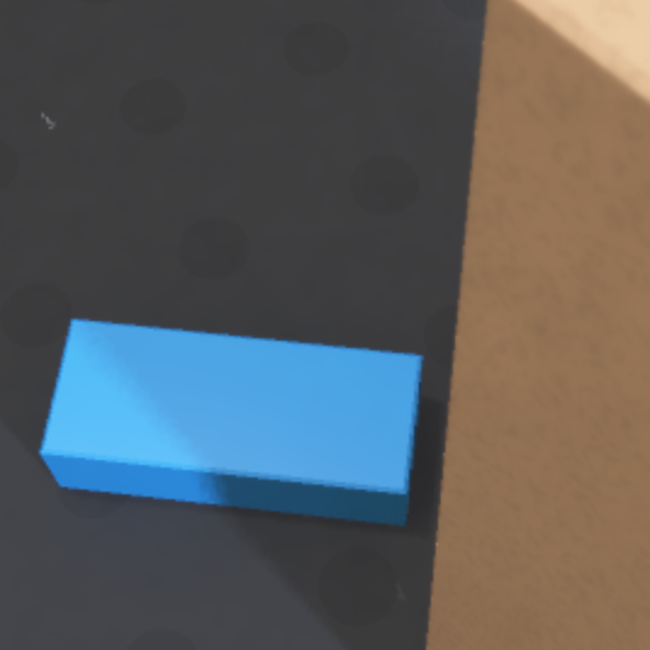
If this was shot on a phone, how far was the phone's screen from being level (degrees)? 25°
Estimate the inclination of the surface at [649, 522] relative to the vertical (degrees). 0°
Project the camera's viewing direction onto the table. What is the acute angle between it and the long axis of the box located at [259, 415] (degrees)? 77°
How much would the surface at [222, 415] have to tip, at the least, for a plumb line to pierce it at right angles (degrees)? 0°
